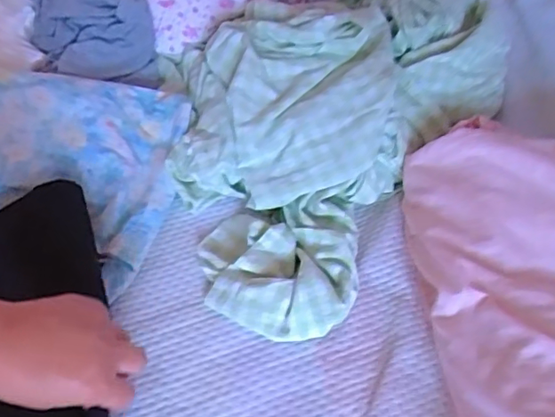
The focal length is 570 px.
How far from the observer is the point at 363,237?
657 mm

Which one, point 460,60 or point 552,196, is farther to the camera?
point 460,60

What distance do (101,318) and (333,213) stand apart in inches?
11.41

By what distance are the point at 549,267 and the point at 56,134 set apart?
21.35 inches

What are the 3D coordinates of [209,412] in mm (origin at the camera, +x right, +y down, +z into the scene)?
(-63, 189, 528)

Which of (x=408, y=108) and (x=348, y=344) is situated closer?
(x=348, y=344)

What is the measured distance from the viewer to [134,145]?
0.695 m

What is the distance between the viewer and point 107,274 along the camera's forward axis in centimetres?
59.8

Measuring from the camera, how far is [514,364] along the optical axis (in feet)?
1.544

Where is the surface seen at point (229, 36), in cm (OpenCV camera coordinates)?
(-5.6, -20.3, 67.8)

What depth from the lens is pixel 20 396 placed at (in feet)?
1.306

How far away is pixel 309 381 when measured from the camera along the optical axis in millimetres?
550

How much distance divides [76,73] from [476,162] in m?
0.500

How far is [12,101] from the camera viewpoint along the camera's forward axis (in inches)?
26.11

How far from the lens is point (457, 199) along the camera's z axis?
601 mm

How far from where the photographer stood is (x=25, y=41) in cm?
76.5

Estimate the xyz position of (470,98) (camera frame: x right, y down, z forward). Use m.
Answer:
(0.243, -0.139, 0.730)

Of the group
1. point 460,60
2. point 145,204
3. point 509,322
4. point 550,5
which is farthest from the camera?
point 550,5

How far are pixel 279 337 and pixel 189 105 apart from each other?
1.028ft

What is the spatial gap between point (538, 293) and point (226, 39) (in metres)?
0.434

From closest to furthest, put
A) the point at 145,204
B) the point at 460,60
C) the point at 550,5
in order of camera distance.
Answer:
the point at 145,204, the point at 460,60, the point at 550,5

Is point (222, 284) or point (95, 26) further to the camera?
point (95, 26)

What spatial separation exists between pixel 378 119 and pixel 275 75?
13.1cm
